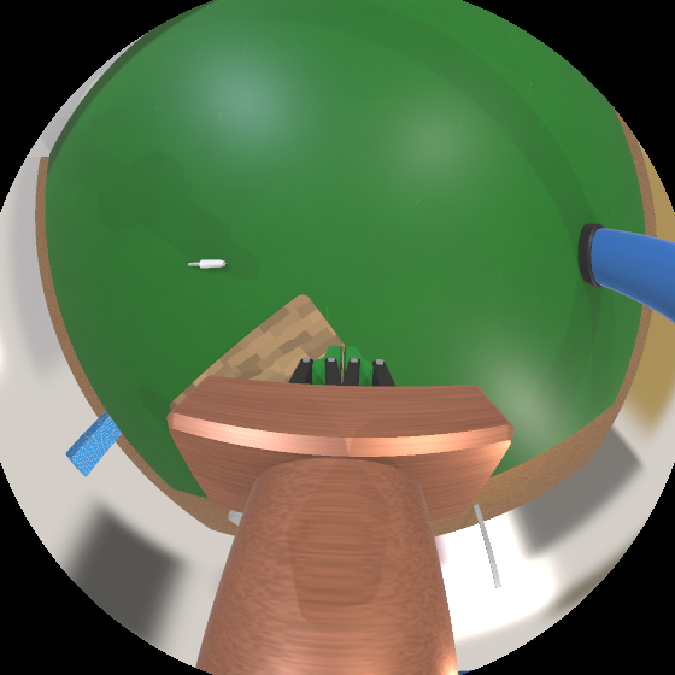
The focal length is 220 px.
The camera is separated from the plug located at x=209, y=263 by 18.7 cm.
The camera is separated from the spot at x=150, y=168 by 14.5 cm.
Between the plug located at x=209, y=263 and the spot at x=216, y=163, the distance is 10.7 cm.
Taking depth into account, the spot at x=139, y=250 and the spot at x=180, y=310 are 10.5 cm apart.
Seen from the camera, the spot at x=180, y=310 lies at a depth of 21.7 cm.
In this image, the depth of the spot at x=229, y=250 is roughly 18.9 cm.
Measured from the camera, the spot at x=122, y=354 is 25.5 cm away.
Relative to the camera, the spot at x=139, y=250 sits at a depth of 18.8 cm.
